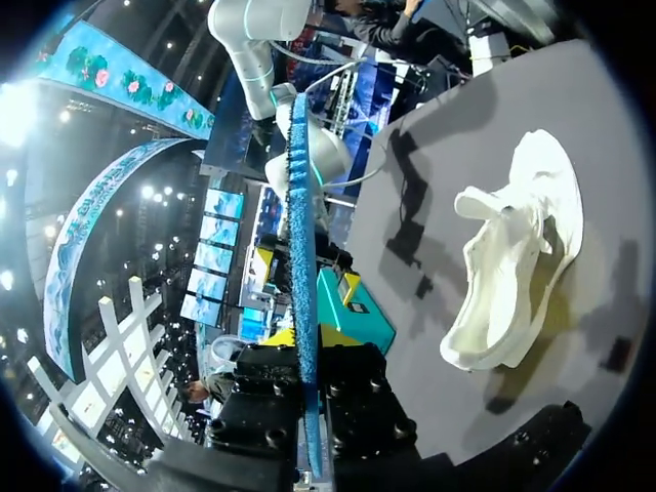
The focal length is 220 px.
Q: Estimate the distance that separates the spot at pixel 376,111 and the spot at pixel 167,123. [metres]
A: 4.36 m
Q: Roughly how much farther back than the spot at pixel 458,247 is the spot at pixel 376,111 (metres)?
A: 1.84 m
Q: Measure the straight-line distance from the spot at pixel 426,149 to the spot at pixel 156,149. [metres]
A: 5.37 m
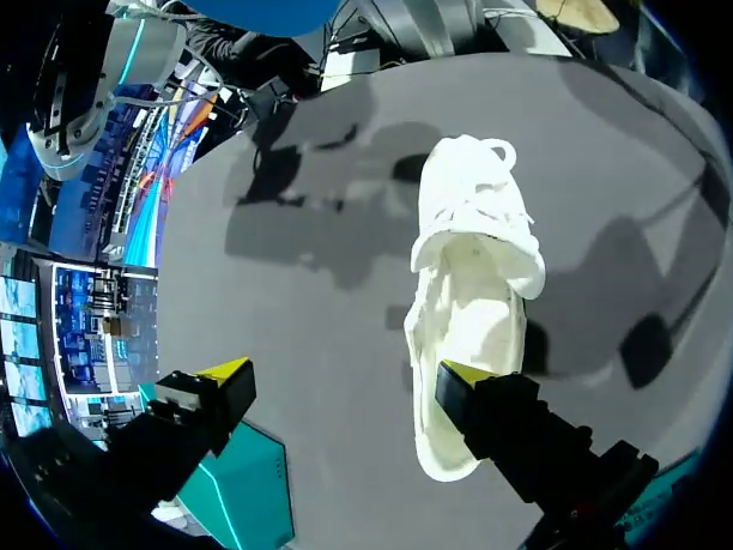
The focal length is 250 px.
Q: Estimate the distance that separates the spot at pixel 335,479 and the spot at pixel 163,340. [metres]
A: 0.66 m
Q: Roughly how much farther back than the spot at pixel 214,412 is the spot at pixel 462,130 (metres)?
A: 0.19 m
Q: Measure the straight-line distance from the spot at pixel 183,227 to the spot at pixel 222,304. [metres]
A: 0.32 m
